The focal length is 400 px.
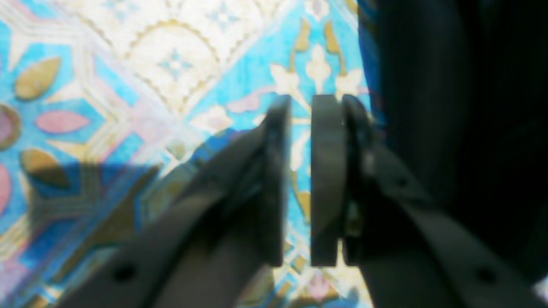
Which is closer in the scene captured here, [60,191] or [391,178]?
[391,178]

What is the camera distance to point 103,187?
0.523ft

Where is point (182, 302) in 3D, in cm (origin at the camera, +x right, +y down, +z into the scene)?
(-1.5, 2.5, 6.9)

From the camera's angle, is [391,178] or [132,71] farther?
[132,71]

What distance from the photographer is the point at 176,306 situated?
0.067 meters

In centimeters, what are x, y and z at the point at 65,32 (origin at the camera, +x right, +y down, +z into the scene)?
(-7.5, -4.4, 15.2)

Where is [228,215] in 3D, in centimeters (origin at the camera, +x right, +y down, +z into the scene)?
(-0.9, 1.2, 8.3)

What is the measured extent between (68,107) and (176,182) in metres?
0.047

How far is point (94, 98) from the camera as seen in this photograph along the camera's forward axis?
0.156m

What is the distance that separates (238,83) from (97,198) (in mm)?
70

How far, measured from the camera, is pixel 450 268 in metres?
0.062

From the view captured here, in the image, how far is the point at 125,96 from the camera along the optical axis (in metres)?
0.159

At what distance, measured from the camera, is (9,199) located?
152 millimetres

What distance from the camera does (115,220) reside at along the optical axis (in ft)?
0.529

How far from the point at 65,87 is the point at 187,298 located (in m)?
0.113

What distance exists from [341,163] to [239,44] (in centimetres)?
9.5

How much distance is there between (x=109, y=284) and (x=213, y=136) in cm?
11.0

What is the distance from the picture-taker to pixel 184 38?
0.163 m

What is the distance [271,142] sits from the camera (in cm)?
9.7

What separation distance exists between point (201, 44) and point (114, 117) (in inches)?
1.74
